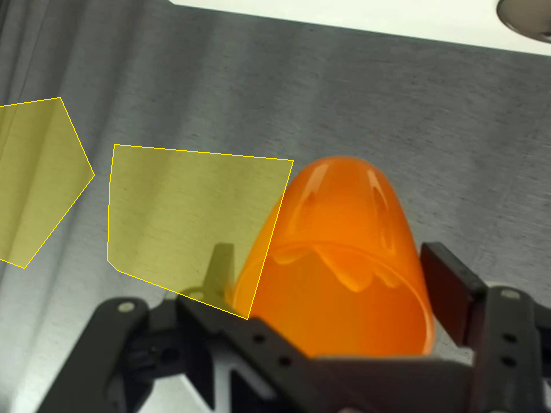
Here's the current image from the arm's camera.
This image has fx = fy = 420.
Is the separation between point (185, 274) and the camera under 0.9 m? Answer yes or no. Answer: no
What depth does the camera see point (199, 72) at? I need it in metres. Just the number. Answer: 1.2
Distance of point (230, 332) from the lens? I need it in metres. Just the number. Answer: 0.1
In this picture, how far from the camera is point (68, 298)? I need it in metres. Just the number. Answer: 1.5
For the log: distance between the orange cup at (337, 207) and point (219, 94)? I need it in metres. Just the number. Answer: 1.1
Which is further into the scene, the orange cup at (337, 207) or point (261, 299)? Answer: point (261, 299)
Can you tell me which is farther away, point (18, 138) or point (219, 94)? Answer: point (18, 138)
